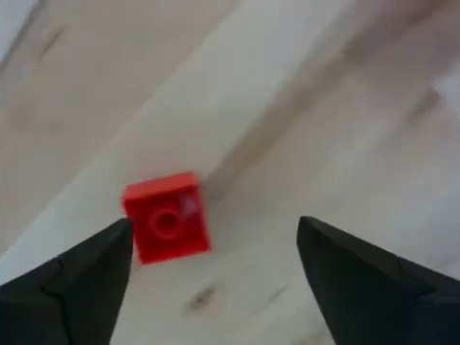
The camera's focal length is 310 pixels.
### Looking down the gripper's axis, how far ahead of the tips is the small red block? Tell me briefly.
Approximately 2.3 cm.

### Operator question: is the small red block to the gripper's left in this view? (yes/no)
Yes.

